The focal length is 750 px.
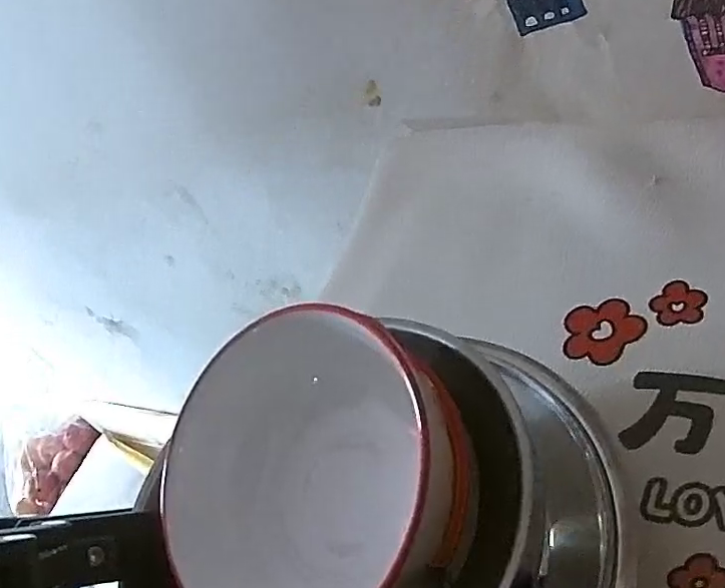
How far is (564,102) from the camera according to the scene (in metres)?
0.358

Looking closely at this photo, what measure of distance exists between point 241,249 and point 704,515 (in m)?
0.476

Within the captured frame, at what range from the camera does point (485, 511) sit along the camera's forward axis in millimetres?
147

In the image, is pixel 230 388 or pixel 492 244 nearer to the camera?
pixel 230 388

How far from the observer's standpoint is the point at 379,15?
0.370 m

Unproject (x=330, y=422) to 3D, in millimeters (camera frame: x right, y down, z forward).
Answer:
(-8, 31, 180)

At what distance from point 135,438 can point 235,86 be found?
2.937 feet

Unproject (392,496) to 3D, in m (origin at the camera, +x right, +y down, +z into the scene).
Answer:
(0.006, 0.045, 0.162)

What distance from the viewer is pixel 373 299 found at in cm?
34.2

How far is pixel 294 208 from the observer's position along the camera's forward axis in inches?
21.29

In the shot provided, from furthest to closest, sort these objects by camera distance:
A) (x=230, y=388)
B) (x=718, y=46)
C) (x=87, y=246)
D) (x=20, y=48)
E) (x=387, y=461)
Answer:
(x=87, y=246), (x=20, y=48), (x=718, y=46), (x=230, y=388), (x=387, y=461)

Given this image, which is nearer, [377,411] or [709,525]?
[377,411]

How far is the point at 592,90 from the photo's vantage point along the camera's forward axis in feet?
1.130

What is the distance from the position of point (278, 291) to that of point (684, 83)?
0.410 metres

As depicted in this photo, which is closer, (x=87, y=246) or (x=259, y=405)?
(x=259, y=405)

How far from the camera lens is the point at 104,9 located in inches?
17.66

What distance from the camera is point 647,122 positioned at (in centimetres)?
33.2

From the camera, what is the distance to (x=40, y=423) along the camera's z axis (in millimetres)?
1402

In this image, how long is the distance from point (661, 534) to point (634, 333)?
0.081 meters

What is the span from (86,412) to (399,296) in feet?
3.581

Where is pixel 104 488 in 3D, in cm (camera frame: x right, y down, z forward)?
(-45.1, 31.5, 119.3)

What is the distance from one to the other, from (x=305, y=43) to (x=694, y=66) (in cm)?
21.1

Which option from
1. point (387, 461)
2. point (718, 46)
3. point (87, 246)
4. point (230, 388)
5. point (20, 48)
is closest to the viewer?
point (387, 461)
